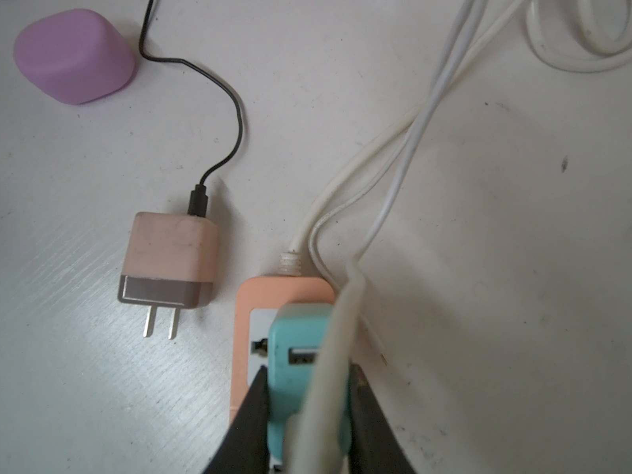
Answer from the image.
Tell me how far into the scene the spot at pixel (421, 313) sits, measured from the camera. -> ~16.3 cm
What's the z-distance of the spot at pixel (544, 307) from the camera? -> ~16.8 cm
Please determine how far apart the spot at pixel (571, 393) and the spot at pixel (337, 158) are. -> ~18.9 cm
